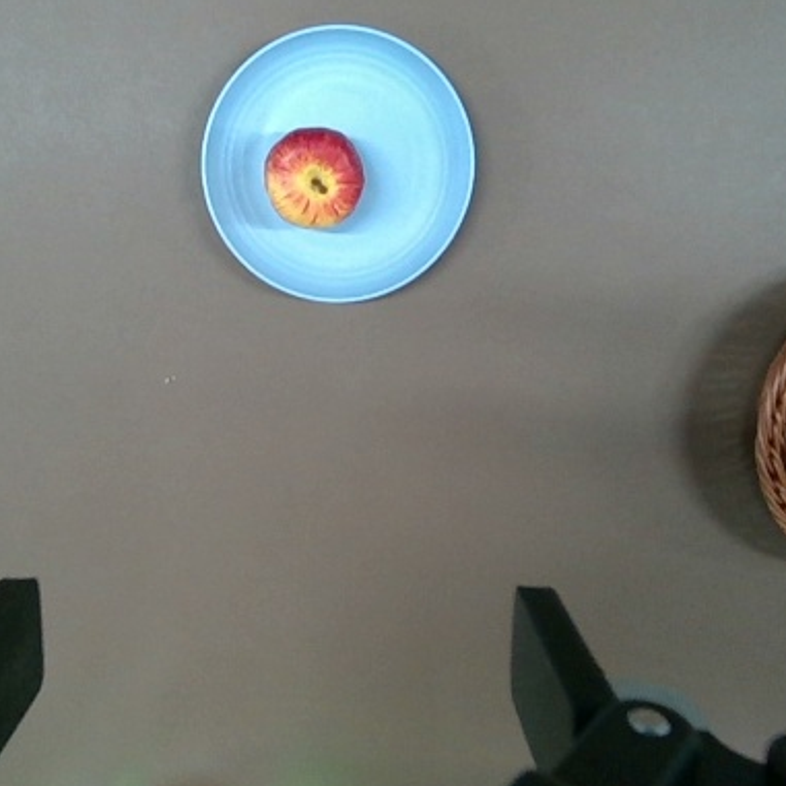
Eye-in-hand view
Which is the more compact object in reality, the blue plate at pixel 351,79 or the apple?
The apple.

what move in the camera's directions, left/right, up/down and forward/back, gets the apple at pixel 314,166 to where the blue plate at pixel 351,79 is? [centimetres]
Right: 2.6 cm, then up: 7.3 cm, then forward: 4.5 cm.

